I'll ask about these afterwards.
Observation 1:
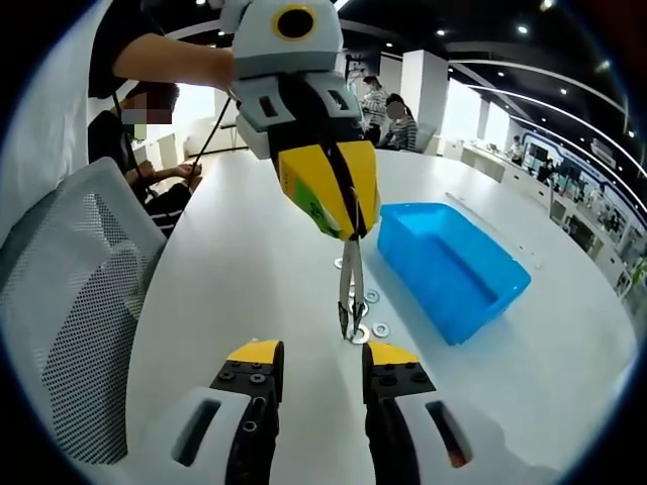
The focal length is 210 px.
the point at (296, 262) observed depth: 23 centimetres.
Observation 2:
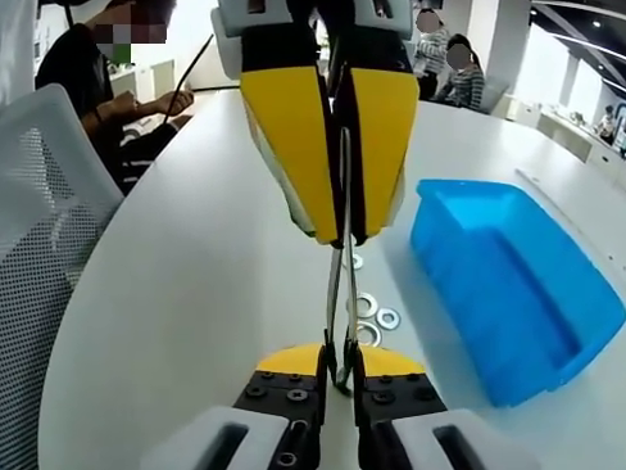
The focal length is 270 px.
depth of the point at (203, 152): 32 centimetres.
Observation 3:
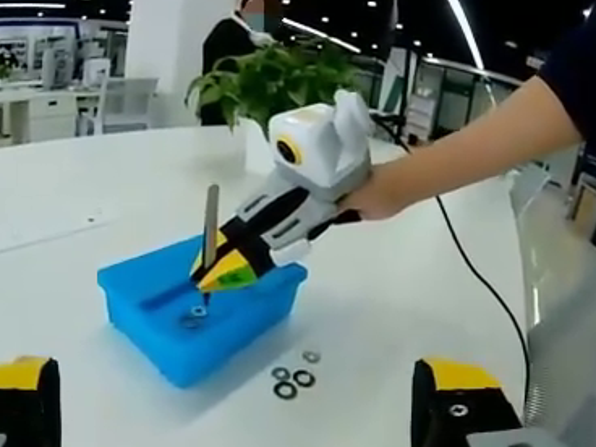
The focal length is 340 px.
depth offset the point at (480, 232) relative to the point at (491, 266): 16 centimetres.
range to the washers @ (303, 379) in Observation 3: 27 centimetres.
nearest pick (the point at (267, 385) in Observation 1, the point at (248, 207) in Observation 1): The point at (267, 385) in Observation 1.
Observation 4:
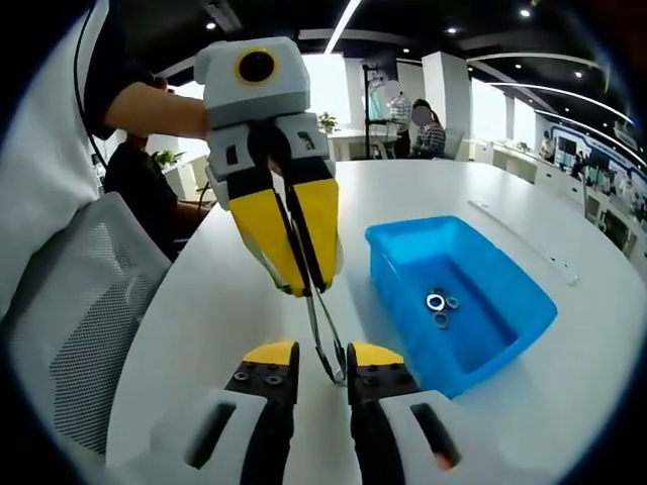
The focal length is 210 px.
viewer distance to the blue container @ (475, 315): 16 centimetres.
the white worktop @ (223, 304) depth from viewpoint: 20 centimetres.
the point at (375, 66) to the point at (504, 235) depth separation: 109 centimetres.
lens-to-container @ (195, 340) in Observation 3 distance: 22 centimetres.
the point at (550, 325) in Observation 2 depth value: 14 centimetres.
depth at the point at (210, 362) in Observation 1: 13 centimetres.
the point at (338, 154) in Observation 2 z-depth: 7 centimetres.
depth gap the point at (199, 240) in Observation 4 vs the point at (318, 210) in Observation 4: 24 centimetres.
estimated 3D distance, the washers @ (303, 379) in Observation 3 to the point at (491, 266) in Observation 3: 46 centimetres.
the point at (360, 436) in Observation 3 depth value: 22 centimetres.
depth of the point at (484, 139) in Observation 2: 48 centimetres.
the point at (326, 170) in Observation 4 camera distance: 10 centimetres.
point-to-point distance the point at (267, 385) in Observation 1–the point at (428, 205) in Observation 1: 27 centimetres.
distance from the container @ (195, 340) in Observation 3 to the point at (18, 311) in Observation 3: 19 centimetres.
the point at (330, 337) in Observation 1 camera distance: 16 centimetres.
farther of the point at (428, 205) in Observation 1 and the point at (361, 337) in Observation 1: The point at (428, 205) in Observation 1.
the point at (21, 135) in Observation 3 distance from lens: 197 centimetres.
